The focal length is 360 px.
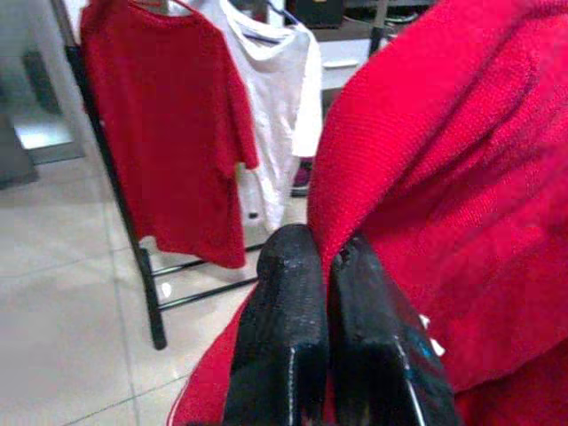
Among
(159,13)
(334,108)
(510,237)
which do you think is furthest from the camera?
(159,13)

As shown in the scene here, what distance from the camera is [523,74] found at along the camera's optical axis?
0.09 meters

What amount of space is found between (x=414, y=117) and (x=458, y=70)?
15 millimetres

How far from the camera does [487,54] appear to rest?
8.0 cm

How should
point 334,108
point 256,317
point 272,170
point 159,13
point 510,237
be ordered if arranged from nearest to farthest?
point 256,317
point 334,108
point 510,237
point 159,13
point 272,170

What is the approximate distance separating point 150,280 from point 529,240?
1004 millimetres

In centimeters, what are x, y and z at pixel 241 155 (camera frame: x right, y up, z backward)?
(-9.2, 11.5, -70.6)

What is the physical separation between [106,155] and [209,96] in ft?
0.87

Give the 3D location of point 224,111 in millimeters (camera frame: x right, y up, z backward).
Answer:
(-121, 192, -668)

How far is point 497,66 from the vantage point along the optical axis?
0.09 metres

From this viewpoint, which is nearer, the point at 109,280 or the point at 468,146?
the point at 468,146

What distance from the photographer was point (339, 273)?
0.07 meters

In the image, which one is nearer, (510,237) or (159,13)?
(510,237)

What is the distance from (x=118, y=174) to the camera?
789 mm

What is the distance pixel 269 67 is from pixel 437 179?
0.73 meters

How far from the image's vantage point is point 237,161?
0.72 meters

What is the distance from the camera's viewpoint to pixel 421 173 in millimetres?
89

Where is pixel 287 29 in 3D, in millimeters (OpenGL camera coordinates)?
(-4, 372, -718)

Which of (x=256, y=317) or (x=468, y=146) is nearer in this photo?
(x=256, y=317)

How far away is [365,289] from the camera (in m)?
0.07

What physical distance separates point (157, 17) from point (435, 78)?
70.1 centimetres

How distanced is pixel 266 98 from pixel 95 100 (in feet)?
1.14

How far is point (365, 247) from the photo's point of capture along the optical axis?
0.249 ft
